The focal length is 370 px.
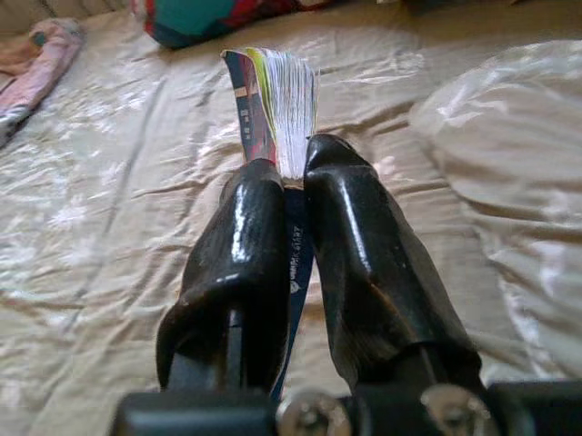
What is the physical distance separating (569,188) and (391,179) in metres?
0.224

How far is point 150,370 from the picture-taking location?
42.2 cm

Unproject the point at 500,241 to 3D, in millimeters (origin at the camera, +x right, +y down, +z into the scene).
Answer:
(209, 24, 353)

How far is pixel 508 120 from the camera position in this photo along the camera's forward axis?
391 mm

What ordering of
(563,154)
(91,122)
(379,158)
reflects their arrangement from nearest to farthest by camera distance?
1. (563,154)
2. (379,158)
3. (91,122)

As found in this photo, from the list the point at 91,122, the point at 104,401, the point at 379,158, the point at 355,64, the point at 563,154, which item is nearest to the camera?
the point at 563,154

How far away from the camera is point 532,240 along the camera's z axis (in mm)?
320

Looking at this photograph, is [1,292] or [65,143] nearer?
[1,292]

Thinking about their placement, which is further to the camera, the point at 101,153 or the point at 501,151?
the point at 101,153

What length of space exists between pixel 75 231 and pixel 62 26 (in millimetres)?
803

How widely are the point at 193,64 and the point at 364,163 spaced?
895mm

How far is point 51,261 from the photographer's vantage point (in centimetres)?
58.0

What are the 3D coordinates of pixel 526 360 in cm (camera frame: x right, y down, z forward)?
(21.4, 12.9, 32.1)

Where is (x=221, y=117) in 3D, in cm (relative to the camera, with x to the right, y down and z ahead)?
(-13.0, -19.3, 70.7)

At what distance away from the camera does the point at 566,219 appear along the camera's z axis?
11.95 inches

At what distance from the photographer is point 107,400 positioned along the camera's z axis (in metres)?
0.412

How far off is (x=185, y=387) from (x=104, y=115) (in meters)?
0.902

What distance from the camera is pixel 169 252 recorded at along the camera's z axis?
529mm

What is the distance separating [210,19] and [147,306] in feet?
2.370

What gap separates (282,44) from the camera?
819 mm

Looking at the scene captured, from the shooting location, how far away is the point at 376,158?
0.548m

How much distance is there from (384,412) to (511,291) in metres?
0.348

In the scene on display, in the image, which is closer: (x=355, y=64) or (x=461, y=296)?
(x=461, y=296)
